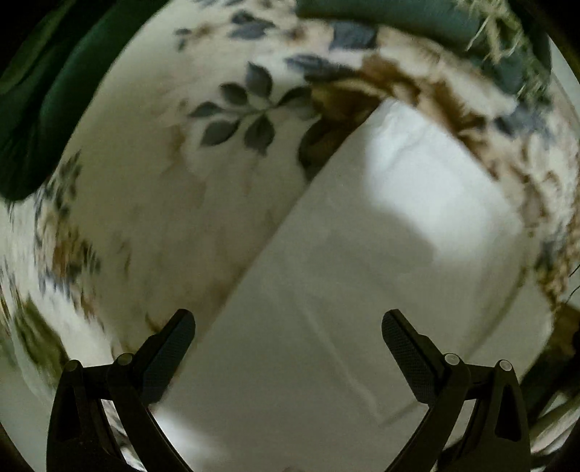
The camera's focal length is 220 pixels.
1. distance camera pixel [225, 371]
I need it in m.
~0.110 meters
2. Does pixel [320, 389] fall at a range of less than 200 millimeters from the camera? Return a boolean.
True
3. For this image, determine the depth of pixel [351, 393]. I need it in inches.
~4.2 inches
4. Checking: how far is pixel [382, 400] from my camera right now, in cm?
~10.6 centimeters
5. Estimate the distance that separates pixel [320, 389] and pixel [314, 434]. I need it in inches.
~1.7 inches
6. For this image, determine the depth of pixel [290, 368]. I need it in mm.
~108 millimeters
